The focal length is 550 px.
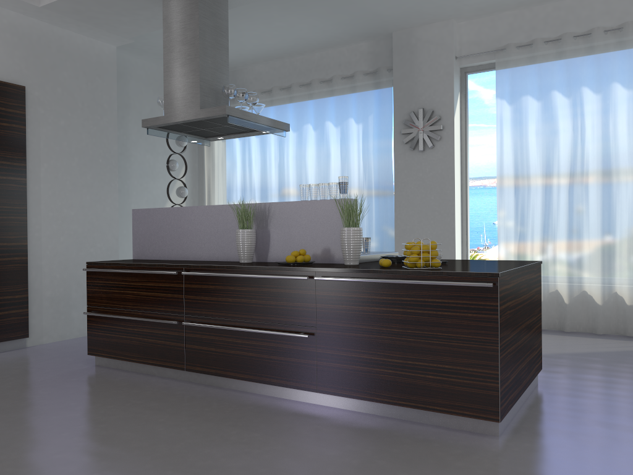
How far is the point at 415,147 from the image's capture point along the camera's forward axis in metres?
6.52

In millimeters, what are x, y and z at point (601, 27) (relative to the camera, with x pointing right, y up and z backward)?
(2877, 2117, -5529)

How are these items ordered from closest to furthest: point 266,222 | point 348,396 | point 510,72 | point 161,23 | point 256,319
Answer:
point 348,396, point 256,319, point 266,222, point 161,23, point 510,72

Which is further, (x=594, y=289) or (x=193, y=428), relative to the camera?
(x=594, y=289)

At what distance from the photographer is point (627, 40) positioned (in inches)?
213

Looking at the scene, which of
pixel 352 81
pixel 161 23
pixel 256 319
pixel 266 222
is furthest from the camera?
pixel 352 81

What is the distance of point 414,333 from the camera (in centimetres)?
301

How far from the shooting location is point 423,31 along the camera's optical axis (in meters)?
6.45

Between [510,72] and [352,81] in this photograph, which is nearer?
[510,72]

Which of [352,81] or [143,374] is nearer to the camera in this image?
[143,374]

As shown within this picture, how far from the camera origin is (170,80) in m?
4.71

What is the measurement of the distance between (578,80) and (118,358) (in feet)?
17.0

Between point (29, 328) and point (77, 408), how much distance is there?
2.34 m

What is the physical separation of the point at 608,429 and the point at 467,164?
402cm

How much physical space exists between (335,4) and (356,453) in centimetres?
474

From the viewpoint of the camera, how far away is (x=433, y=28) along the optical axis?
6387mm

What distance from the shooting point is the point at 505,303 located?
9.53 feet

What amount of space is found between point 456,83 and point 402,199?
4.82ft

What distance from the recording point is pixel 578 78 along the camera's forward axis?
5684mm

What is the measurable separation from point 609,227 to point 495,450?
3.73m

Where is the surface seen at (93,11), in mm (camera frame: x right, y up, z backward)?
(-2120, 2150, -5216)

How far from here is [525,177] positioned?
596 cm

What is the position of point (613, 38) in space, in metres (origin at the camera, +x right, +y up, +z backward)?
(3.00, 2.01, -5.53)
